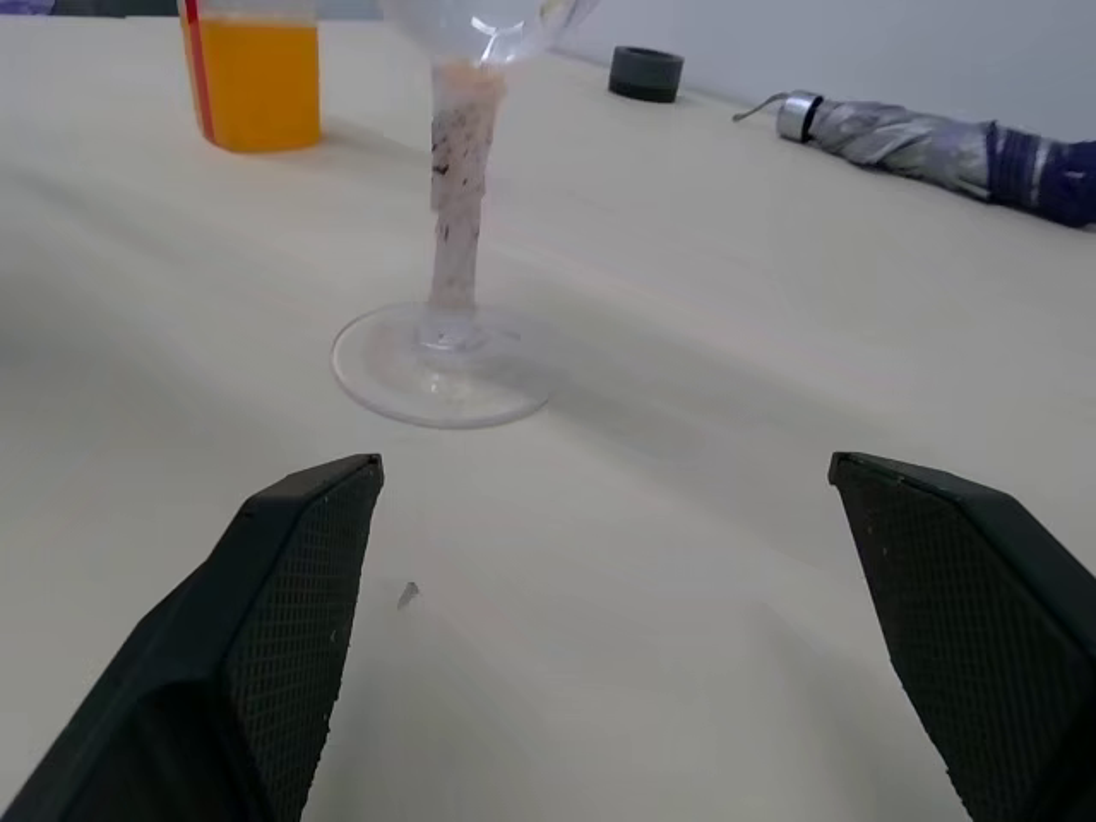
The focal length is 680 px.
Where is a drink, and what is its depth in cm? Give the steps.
Pixel: (252, 67)
Edges: (192, 83), (317, 83)
Apparent size = 317 − 192 = 125 px
Real size ≈ 6.1 cm
Depth = focal length × real size / apparent size = 680 × 6.1 / 125 = 33.2 cm
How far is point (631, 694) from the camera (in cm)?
11.7
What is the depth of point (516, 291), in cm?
24.7
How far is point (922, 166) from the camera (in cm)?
48.3
